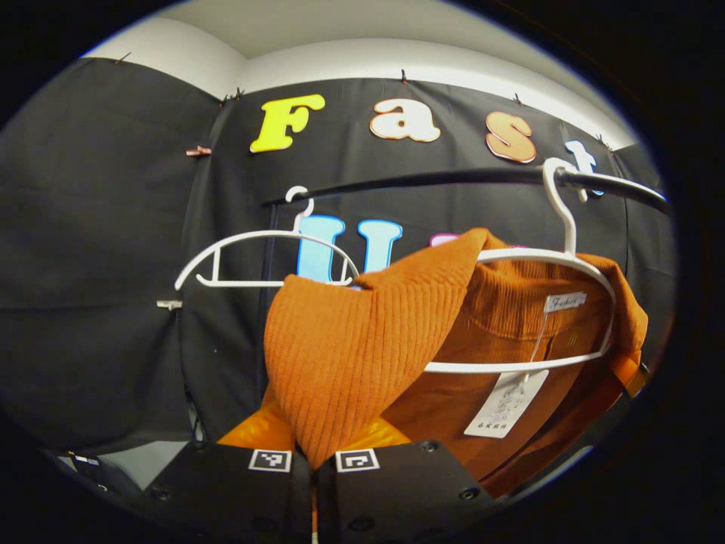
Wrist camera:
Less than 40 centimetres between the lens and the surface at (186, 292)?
No.
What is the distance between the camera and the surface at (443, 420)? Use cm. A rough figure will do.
In camera coordinates, the surface at (443, 420) has a depth of 16 centimetres.
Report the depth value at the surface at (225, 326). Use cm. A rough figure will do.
Relative to the camera, the surface at (225, 326) sits at a depth of 82 centimetres.
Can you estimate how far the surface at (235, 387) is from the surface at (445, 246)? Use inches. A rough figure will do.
Taking depth into account, the surface at (445, 246) and the surface at (235, 387) are 43 inches apart.
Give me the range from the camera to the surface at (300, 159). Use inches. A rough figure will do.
Looking through the camera, the surface at (300, 159) is about 29 inches away.
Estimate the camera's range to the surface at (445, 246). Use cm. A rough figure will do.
From the viewpoint of this photo, the surface at (445, 246) is 15 centimetres away.
